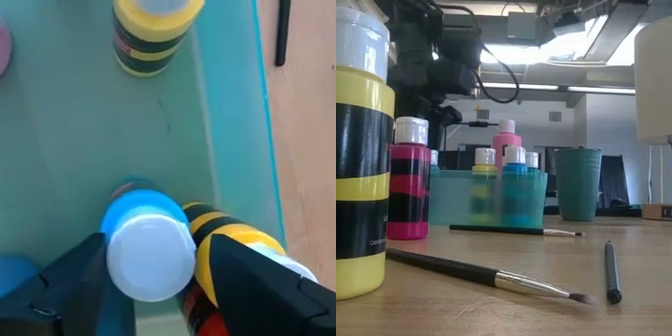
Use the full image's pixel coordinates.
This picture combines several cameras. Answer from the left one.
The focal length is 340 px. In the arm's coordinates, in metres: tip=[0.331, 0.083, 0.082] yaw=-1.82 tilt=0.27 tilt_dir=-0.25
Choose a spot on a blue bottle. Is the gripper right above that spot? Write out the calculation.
Blue bottle: pixel (148, 251)
Going straight down, the gripper lands at: (157, 247)
Error right in the picture ≈ -0.004 m
Error up in the picture ≈ 0.002 m
Picture right, in the arm's axes = (cos(yaw), sin(yaw)) = (cos(-1.82), sin(-1.82)) = (-0.247, -0.969)
Picture up, in the arm's axes = (-sin(yaw), cos(yaw)) = (0.969, -0.247)
Move = error right × picture right + error up × picture up = -0.004 × (-0.247, -0.969) + 0.002 × (0.969, -0.247) = (0.003, 0.003) m
Target = tip + move = (0.331, 0.083) + (0.003, 0.003) = (0.334, 0.086) m
Distance to move = √(0.003² + 0.003²) = 0.004 m
Lined up (within 0.02 m)? 0.004 < 0.02, so yes
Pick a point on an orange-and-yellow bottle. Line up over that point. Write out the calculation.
Orange-and-yellow bottle: pixel (216, 225)
Going straight down, the gripper lands at: (157, 247)
Error right in the picture ≈ 0.027 m
Error up in the picture ≈ 0.002 m
Picture right, in the arm's axes = (cos(yaw), sin(yaw)) = (cos(-1.82), sin(-1.82)) = (-0.247, -0.969)
Picture up, in the arm's axes = (-sin(yaw), cos(yaw)) = (0.969, -0.247)
Move = error right × picture right + error up × picture up = 0.027 × (-0.247, -0.969) + 0.002 × (0.969, -0.247) = (-0.005, -0.027) m
Target = tip + move = (0.331, 0.083) + (-0.005, -0.027) = (0.326, 0.056) m
Distance to move = √((-0.005)² + (-0.027)²) = 0.027 m
Lined up to begin with (within 0.02 m)? 0.027 ≥ 0.02, so no
